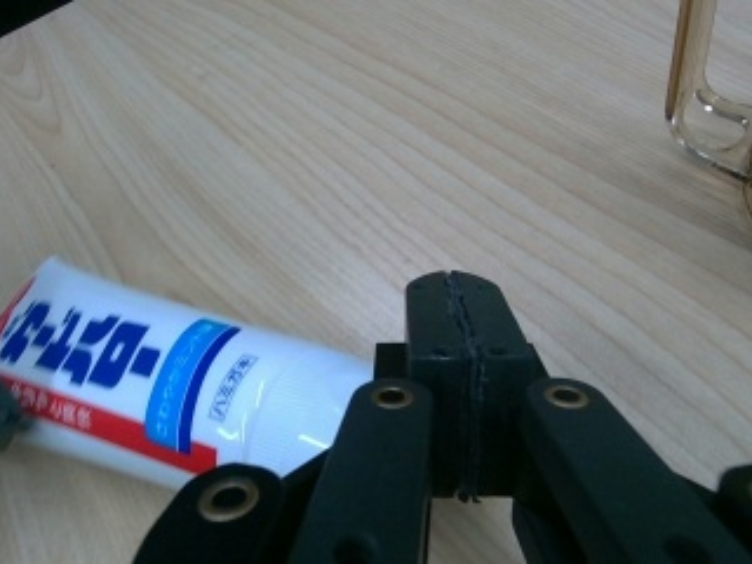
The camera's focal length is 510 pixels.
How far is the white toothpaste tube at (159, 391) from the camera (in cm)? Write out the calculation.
Physical span ≈ 4.1 cm
Endpoints: (133, 473), (187, 307)
Apparent span = √((187 - 133)² + (473 - 307)²) = 175 px
Distance = focal length · physical span / apparent span = 510 · 4.1 / 175 = 11.9 cm
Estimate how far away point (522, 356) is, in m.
0.073
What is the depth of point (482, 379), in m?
0.073
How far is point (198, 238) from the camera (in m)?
0.187
